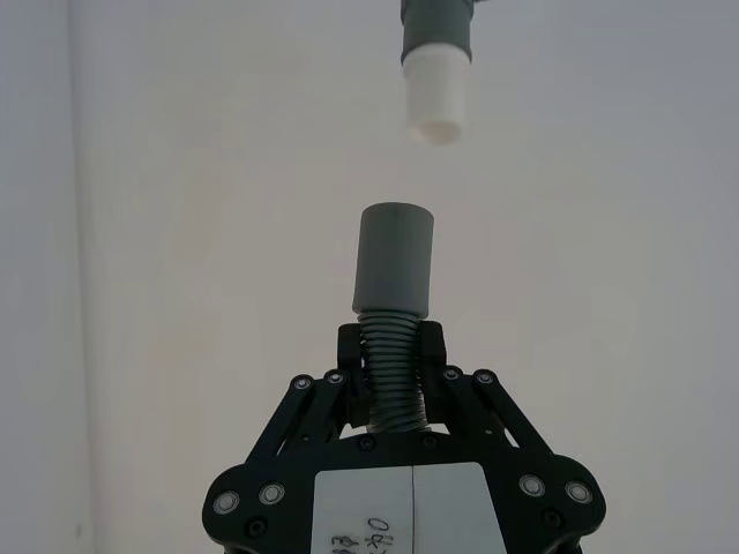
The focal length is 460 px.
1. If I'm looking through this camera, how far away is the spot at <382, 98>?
about 48.2 centimetres
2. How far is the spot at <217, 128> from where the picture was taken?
about 46.4 centimetres
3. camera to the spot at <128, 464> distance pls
about 47.8 centimetres
